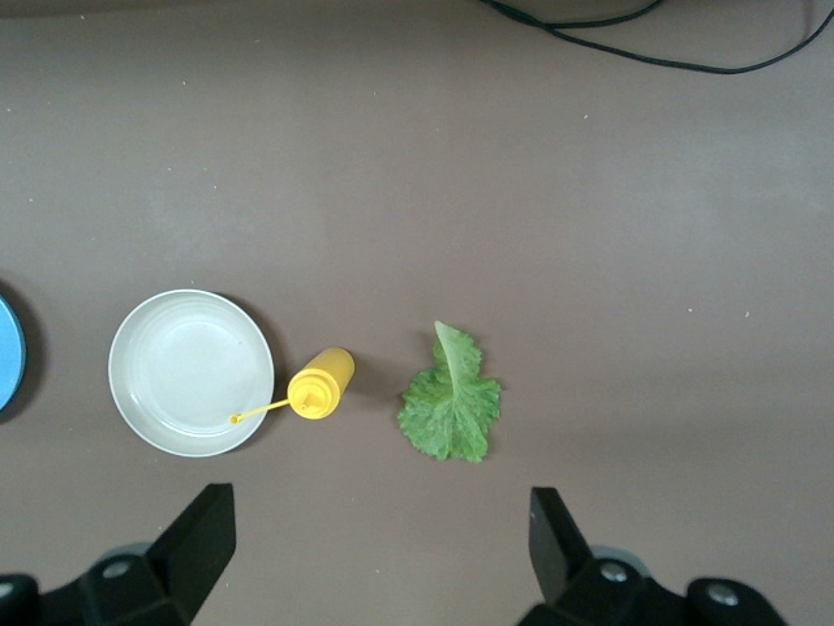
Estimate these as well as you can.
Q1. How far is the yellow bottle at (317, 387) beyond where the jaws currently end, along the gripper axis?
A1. 28.1 cm

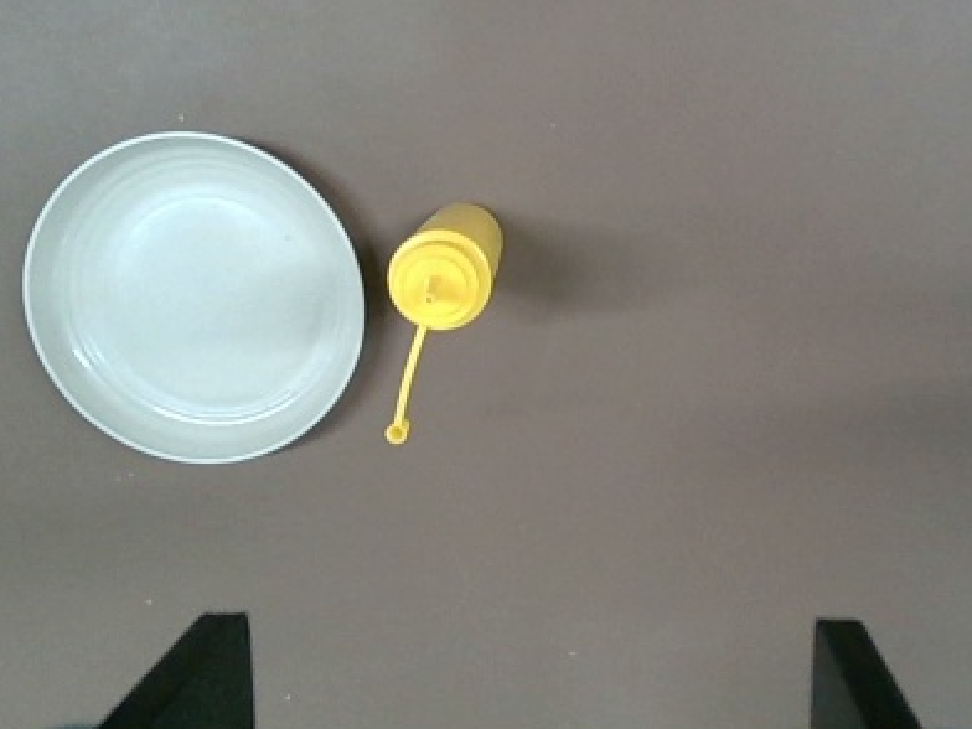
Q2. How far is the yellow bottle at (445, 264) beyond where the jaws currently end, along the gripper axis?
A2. 27.5 cm

